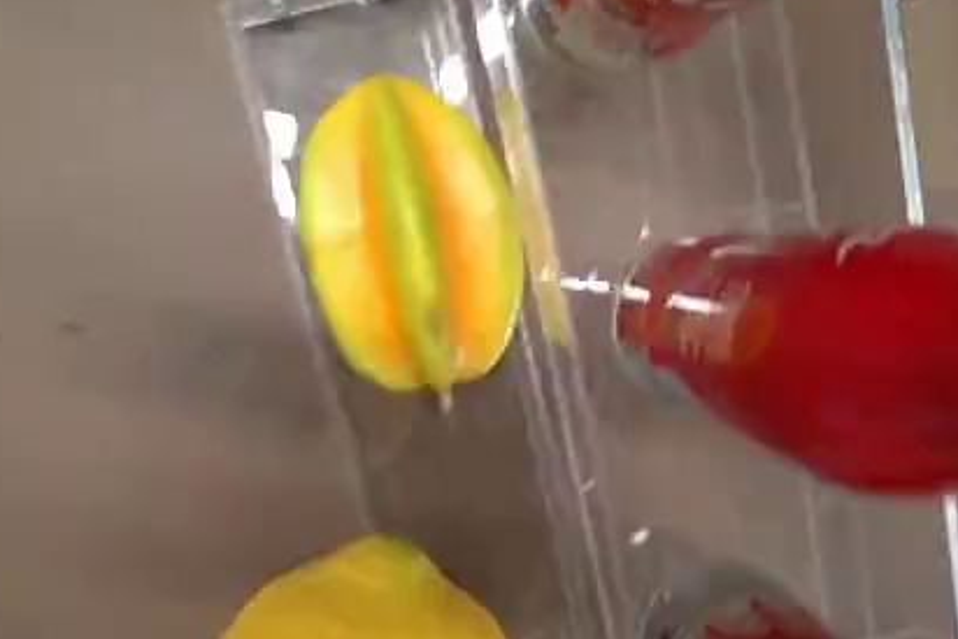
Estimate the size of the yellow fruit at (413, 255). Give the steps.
True span ≈ 10.3 cm
Edges: (378, 76), (441, 391)
Span in pixels = √((441 - 378)² + (391 - 76)²) = 321 px
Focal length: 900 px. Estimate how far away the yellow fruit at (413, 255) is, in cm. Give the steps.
Depth = focal length × true span / span in pixels = 900 × 10.3 / 321 = 28.9 cm
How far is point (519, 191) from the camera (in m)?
0.339
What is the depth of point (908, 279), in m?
0.146
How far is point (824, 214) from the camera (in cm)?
34.9
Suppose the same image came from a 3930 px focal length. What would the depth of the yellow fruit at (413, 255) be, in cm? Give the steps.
Depth = focal length × true span / span in pixels = 3930 × 10.3 / 321 = 126.1 cm
